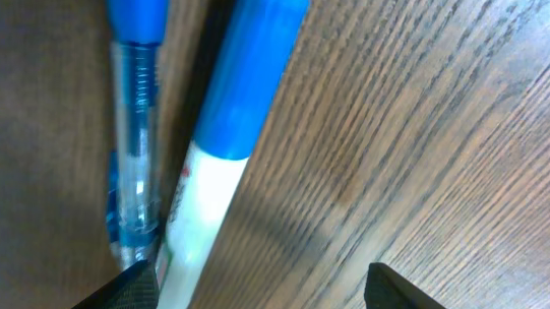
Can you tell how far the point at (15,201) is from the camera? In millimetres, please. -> Around 105 millimetres
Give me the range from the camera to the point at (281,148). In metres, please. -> Around 0.094 metres
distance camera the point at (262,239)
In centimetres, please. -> Around 11.2 centimetres
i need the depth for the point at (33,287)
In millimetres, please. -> Around 127 millimetres
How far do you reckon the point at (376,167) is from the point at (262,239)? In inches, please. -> Around 1.8 inches
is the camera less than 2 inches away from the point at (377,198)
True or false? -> False
